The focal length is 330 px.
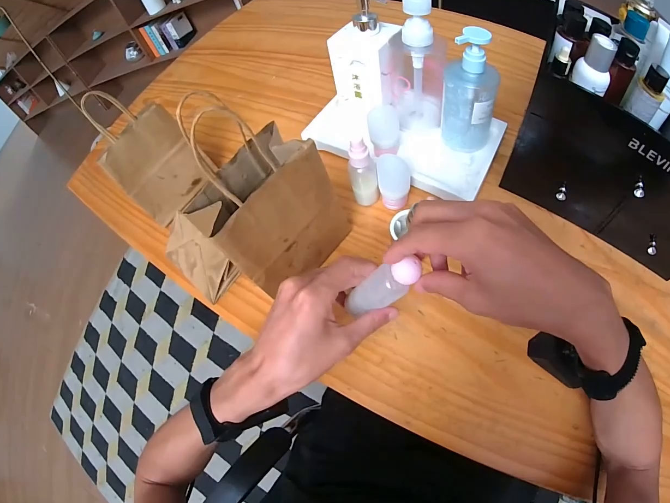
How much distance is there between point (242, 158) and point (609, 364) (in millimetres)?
343

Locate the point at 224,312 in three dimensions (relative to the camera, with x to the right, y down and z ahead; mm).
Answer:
(-134, 72, 383)

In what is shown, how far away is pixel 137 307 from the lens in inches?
51.00

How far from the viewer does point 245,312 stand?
1.243 ft

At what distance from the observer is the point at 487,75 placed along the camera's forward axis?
12.55 inches

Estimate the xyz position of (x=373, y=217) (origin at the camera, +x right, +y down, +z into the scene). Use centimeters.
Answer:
(4.8, -4.2, 41.1)

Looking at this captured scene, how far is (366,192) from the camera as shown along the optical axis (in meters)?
0.397

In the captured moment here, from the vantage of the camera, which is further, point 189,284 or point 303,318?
point 189,284

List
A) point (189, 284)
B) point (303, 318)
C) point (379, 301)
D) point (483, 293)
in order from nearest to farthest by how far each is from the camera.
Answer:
1. point (483, 293)
2. point (303, 318)
3. point (379, 301)
4. point (189, 284)

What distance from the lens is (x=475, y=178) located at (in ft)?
1.254

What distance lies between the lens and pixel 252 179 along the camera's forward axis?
31.0 cm

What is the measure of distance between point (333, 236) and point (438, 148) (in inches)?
7.49

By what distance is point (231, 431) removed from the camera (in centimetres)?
26.5

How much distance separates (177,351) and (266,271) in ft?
3.576

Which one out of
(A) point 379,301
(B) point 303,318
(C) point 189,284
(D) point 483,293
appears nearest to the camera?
(D) point 483,293

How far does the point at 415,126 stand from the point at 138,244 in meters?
0.460

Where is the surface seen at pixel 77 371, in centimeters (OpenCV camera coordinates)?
(-128.9, 57.7, 121.1)

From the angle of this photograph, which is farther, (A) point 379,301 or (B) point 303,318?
(A) point 379,301

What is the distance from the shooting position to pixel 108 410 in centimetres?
111.9

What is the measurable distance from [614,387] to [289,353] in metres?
0.257

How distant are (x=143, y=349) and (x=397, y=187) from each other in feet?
4.280

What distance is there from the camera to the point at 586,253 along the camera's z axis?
33.1 cm
